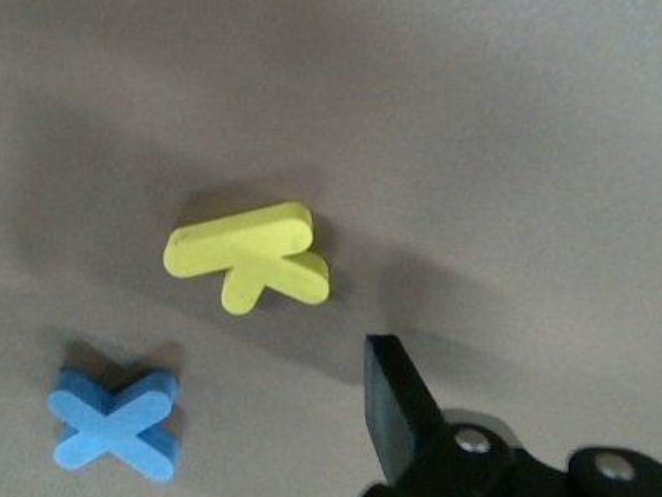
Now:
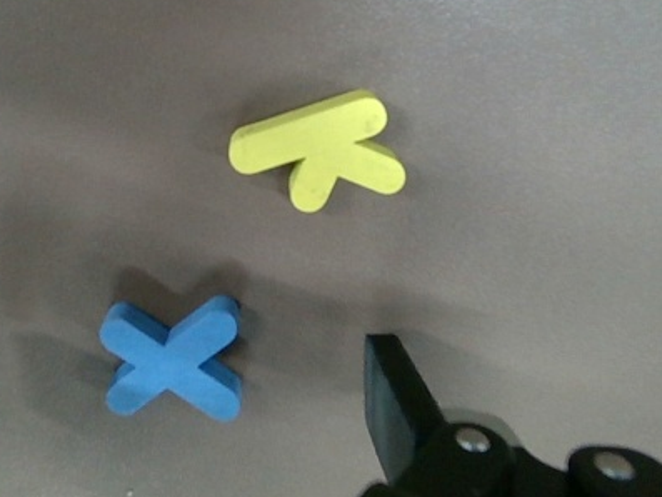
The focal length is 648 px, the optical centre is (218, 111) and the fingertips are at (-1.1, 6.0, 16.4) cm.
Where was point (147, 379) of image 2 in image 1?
[90, 442]
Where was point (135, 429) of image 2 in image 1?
[80, 481]
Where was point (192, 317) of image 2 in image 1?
[132, 393]
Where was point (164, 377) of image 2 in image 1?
[105, 442]
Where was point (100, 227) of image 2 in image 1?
[53, 303]
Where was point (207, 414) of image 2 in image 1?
[144, 474]
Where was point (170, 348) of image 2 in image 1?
[110, 418]
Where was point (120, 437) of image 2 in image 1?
[68, 486]
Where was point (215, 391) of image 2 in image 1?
[152, 455]
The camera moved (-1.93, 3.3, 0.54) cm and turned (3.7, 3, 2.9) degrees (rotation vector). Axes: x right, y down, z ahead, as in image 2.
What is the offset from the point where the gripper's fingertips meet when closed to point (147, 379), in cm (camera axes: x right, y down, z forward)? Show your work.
In image 1: (90, 442)
Lens distortion: small
Without the rotation = (90, 442) rotated by (-3.7, -3, -2.9) degrees = (68, 508)
Parallax in y = 508 - 379 = 129 px
Pixels from centre = 508 - 111 = 397 px
Depth = (focal length · move down - pixels from centre · move ahead) / parallax = (648 · 3.3 - 397 · 0.54) / 129 = (2138.4 - 214.38) / 129 = 1924.02 / 129 = 14.9 cm
Right of the camera = (x - centre x) · depth / focal length = (147 - 218) · 14.9 / 648 = -1.6 cm
Down from the camera = (y - centre y) · depth / focal length = (379 - 111) · 14.9 / 648 = 6.2 cm
From the fingertips = (right, down, depth) - fingertips = (-1.6, 6.2, 14.9) - (-1.1, 6.0, 16.4) = (-0.5, 0.2, -1.5) cm
Between the fingers? yes
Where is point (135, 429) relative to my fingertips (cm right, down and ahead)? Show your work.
In image 1: (80, 481)
Lens distortion: small
Without the rotation = (80, 481) rotated by (-3.7, -3, -2.9) degrees = (59, 552)
Parallax in y = 552 - 429 = 123 px
Pixels from centre = 552 - 111 = 441 px
Depth = (focal length · move down - pixels from centre · move ahead) / parallax = (648 · 3.3 - 441 · 0.54) / 123 = (2138.4 - 238.14) / 123 = 1900.26 / 123 = 15.4 cm
Right of the camera = (x - centre x) · depth / focal length = (135 - 218) · 15.4 / 648 = -2.0 cm
Down from the camera = (y - centre y) · depth / focal length = (429 - 111) · 15.4 / 648 = 7.6 cm
From the fingertips = (right, down, depth) - fingertips = (-2.0, 7.6, 15.4) - (-1.1, 6.0, 16.4) = (-0.9, 1.6, -1.0) cm
Between the fingers? maybe
